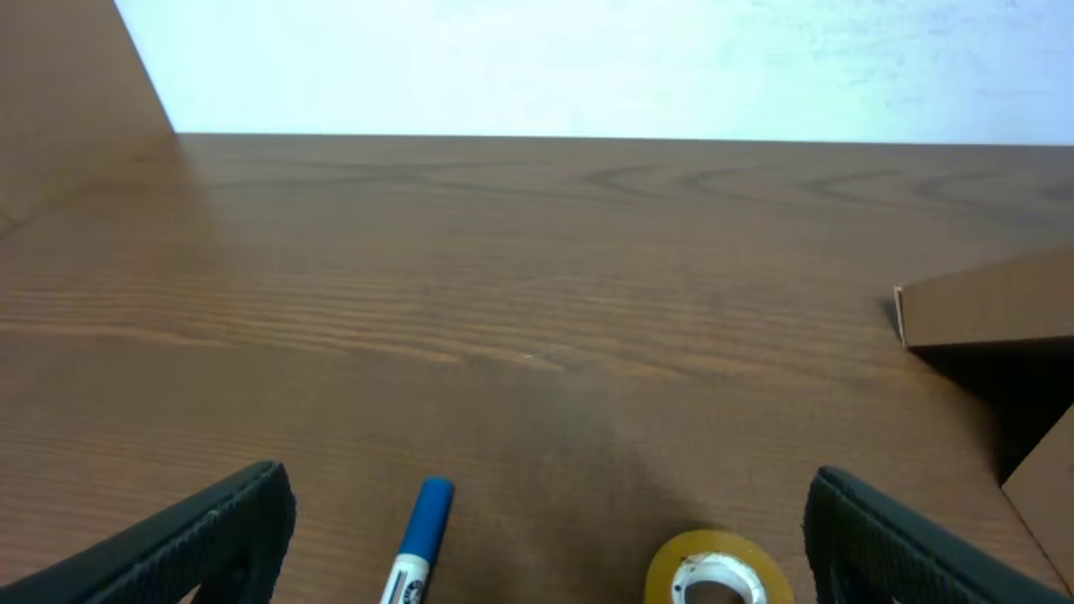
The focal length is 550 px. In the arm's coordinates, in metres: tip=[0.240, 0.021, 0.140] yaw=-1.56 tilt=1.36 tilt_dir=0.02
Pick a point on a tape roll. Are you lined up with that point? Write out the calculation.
Tape roll: at (714, 556)
Where the gripper would land if lowered straight down: below the picture
Offset right in the picture ~ 0.066 m
Offset up in the picture ~ 0.055 m
Picture right, in the arm's axes = (cos(yaw), sin(yaw)) = (cos(-1.56), sin(-1.56)) = (0.011, -1.000)
Picture up, in the arm's axes = (-sin(yaw), cos(yaw)) = (1.000, 0.011)
Move = offset right * picture right + offset up * picture up = 0.066 * (0.011, -1.000) + 0.055 * (1.000, 0.011) = (0.056, -0.065) m
Goal = tip + move = (0.240, 0.021) + (0.056, -0.065) = (0.296, -0.044) m
Distance to move = sqrt(0.056**2 + (-0.065)**2) = 0.086 m
Lined up (within 0.02 m)? 0.086 >= 0.02, so no
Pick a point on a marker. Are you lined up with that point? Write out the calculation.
Marker: at (420, 547)
Where the gripper would land if lowered straight down: below the picture
Offset right in the picture ~ -0.055 m
Offset up in the picture ~ 0.063 m
Picture right, in the arm's axes = (cos(yaw), sin(yaw)) = (cos(-1.56), sin(-1.56)) = (0.011, -1.000)
Picture up, in the arm's axes = (-sin(yaw), cos(yaw)) = (1.000, 0.011)
Move = offset right * picture right + offset up * picture up = -0.055 * (0.011, -1.000) + 0.063 * (1.000, 0.011) = (0.062, 0.056) m
Goal = tip + move = (0.240, 0.021) + (0.062, 0.056) = (0.302, 0.077) m
Distance to move = sqrt(0.062**2 + 0.056**2) = 0.084 m
Lined up (within 0.02 m)? 0.084 >= 0.02, so no
